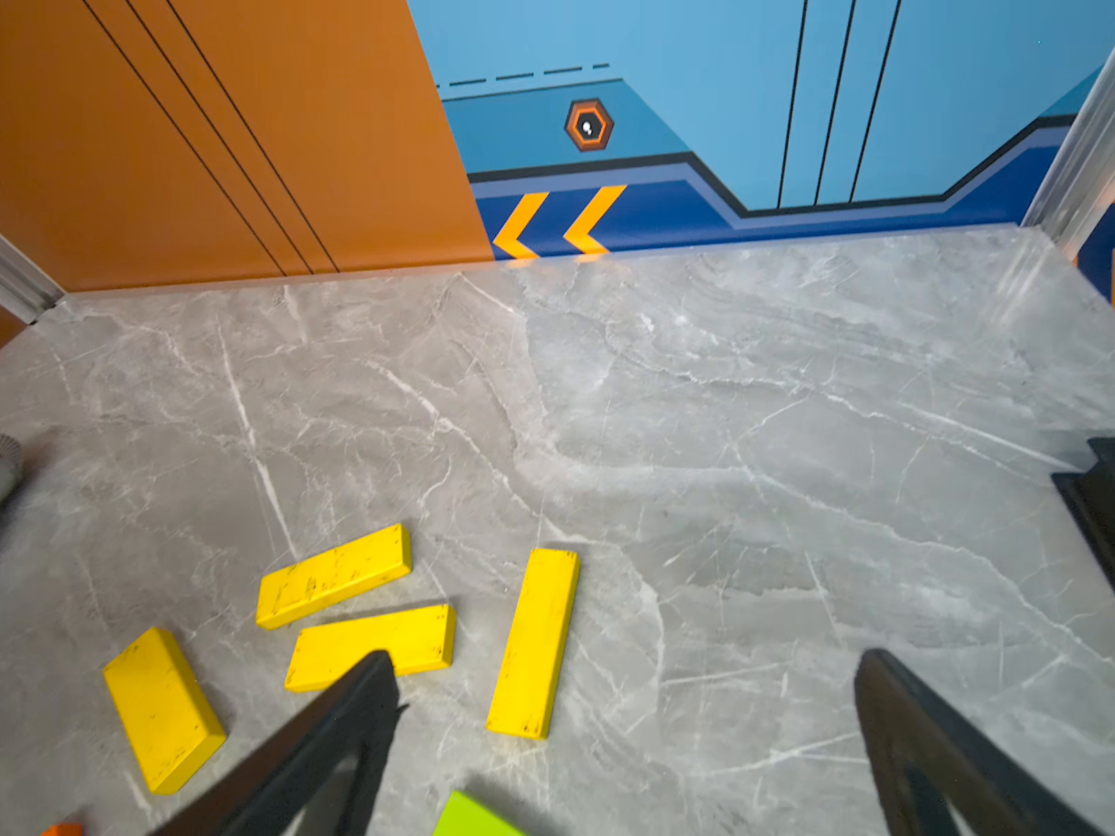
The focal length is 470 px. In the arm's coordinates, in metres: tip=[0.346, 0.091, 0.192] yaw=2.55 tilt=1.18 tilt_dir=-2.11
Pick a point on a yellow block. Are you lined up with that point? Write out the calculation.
Yellow block: at (168, 718)
Going straight down, the gripper lands at: (673, 777)
Offset right in the picture ≈ -0.278 m
Offset up in the picture ≈ 0.021 m
Picture right, in the arm's axes = (cos(yaw), sin(yaw)) = (cos(2.55), sin(2.55)) = (-0.830, 0.558)
Picture up, in the arm's axes = (-sin(yaw), cos(yaw)) = (-0.558, -0.830)
Move = offset right * picture right + offset up * picture up = -0.278 * (-0.830, 0.558) + 0.021 * (-0.558, -0.830) = (0.219, -0.173) m
Goal = tip + move = (0.346, 0.091) + (0.219, -0.173) = (0.565, -0.082) m
Length of the move = sqrt(0.219^2 + (-0.173)^2) = 0.279 m
Lined up (within 0.02 m)? 0.279 >= 0.02, so no
